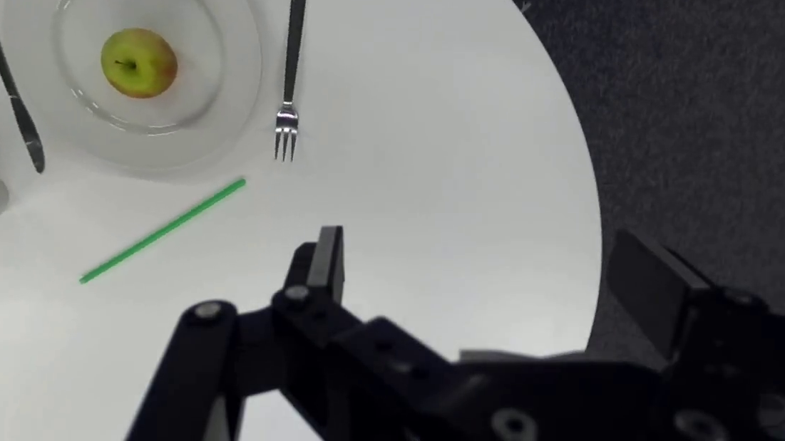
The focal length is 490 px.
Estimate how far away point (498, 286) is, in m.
0.673
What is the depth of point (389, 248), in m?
0.639
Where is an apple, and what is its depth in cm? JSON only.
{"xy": [139, 62], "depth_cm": 46.4}
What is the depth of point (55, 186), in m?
0.575
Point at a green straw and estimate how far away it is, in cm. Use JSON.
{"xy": [237, 185], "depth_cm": 59.2}
